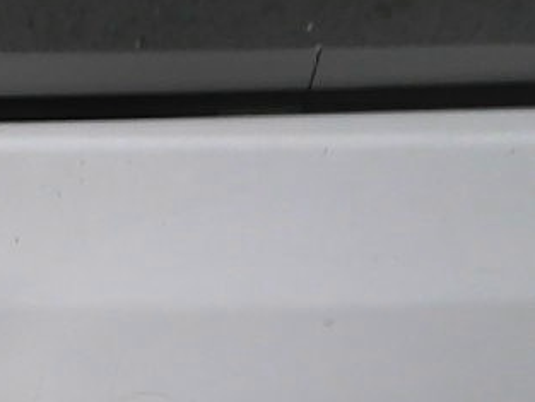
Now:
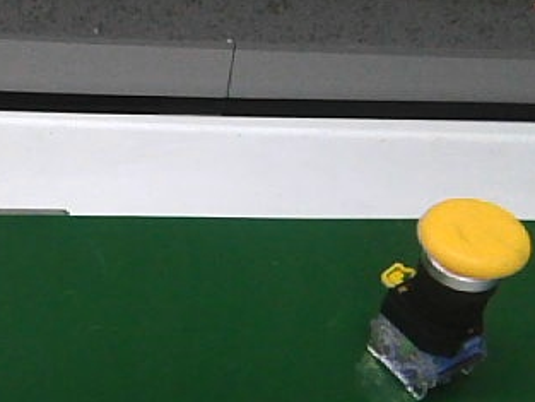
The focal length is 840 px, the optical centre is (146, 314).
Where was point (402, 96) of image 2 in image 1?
out of view
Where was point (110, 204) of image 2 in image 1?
[163, 280]
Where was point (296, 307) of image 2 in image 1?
out of view
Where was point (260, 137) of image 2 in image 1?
[353, 152]
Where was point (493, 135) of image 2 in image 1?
out of view
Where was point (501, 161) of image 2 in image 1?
out of view
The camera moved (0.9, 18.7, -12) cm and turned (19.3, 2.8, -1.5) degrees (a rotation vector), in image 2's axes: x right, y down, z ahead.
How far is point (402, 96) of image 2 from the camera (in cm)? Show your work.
Match in image 1: out of view, so can't triangulate
Estimated depth ≈ 57.9 cm
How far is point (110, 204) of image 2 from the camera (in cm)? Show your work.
Match in image 1: (163, 280)
Lens distortion: small
Without the rotation = (163, 280) rotated by (-19.3, -2.8, 1.5) degrees = (118, 571)
Disparity in y = 571 - 204 = 367 px
Pixels from centre = 571 - 314 = 257 px
Depth = (focal length · move down - pixels from centre · move ahead) / disparity = (840 · 18.7 - 257 · (-12)) / 367 = (15708 - (-3084)) / 367 = 18792 / 367 = 51.2 cm
